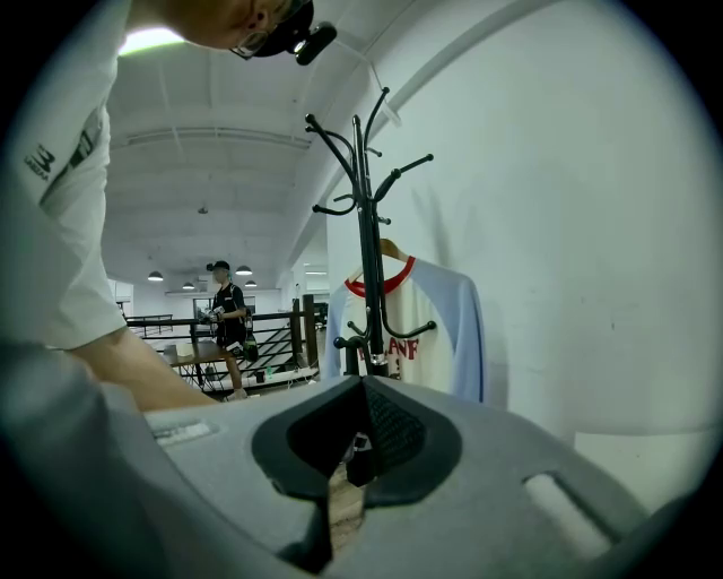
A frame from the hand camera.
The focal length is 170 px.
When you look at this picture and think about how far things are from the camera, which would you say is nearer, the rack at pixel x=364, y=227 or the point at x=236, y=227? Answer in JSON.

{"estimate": "rack at pixel x=364, y=227"}

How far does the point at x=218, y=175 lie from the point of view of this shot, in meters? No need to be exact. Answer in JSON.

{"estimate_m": 2.2}

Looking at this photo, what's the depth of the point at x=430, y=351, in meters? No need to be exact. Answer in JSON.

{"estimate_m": 0.4}

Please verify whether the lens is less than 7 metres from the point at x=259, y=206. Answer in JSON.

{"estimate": true}

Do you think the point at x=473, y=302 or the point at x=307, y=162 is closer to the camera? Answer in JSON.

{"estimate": "point at x=473, y=302"}

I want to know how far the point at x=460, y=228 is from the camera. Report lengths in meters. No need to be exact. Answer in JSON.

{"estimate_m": 0.5}

